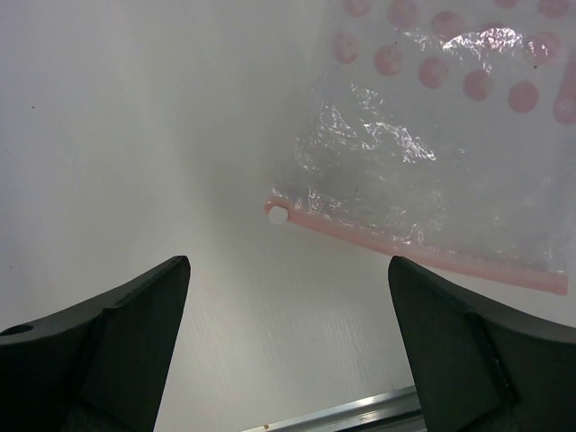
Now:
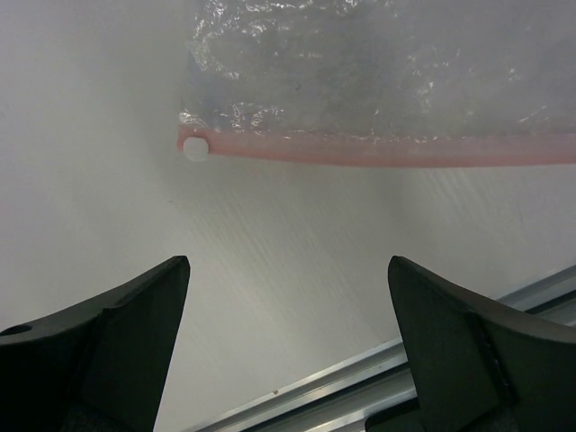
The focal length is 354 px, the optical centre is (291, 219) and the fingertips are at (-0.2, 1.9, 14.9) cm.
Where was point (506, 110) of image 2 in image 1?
[489, 242]
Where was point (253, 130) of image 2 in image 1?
[324, 213]
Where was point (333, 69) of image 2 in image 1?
[387, 189]
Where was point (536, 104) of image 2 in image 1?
[508, 244]
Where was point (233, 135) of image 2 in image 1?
[308, 213]
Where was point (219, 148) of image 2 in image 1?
[295, 218]
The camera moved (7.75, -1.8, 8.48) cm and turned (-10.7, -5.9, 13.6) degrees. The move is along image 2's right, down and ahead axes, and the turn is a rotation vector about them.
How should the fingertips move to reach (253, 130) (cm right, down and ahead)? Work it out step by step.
In image 1: (324, 213)
Lens distortion: small
Corrected for the turn = (324, 213) rotated by (10.7, 5.9, -13.6) degrees = (352, 133)
Parallax in x = 352 - 253 = 99 px
Pixels from centre = 352 - 291 = 61 px
Depth = (focal length * move right - pixels from centre * move ahead) / parallax = (354 * 7.75 - 61 * 8.48) / 99 = (2743.5 - 517.28) / 99 = 2226.22 / 99 = 22.5 cm
Right of the camera = (x - centre x) * depth / focal length = (253 - 291) * 22.5 / 354 = -2.4 cm
Down from the camera = (y - centre y) * depth / focal length = (130 - 219) * 22.5 / 354 = -5.7 cm
Offset = (right, down, depth) - fingertips = (-2.4, -5.7, 22.5) - (-0.2, 1.9, 14.9) = (-2.2, -7.6, 7.6) cm
Would closing now pinch that exact spot? no
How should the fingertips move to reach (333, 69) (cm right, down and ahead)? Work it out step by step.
In image 1: (387, 189)
Lens distortion: small
Corrected for the turn = (387, 189) rotated by (10.7, 5.9, -13.6) degrees = (413, 91)
Parallax in x = 413 - 333 = 80 px
Pixels from centre = 413 - 291 = 122 px
Depth = (focal length * move right - pixels from centre * move ahead) / parallax = (354 * 7.75 - 122 * 8.48) / 80 = (2743.5 - 1034.56) / 80 = 1708.94 / 80 = 21.4 cm
Right of the camera = (x - centre x) * depth / focal length = (333 - 291) * 21.4 / 354 = 2.5 cm
Down from the camera = (y - centre y) * depth / focal length = (69 - 219) * 21.4 / 354 = -9.1 cm
Offset = (right, down, depth) - fingertips = (2.5, -9.1, 21.4) - (-0.2, 1.9, 14.9) = (2.7, -11.0, 6.5) cm
Would closing now pinch that exact spot? no
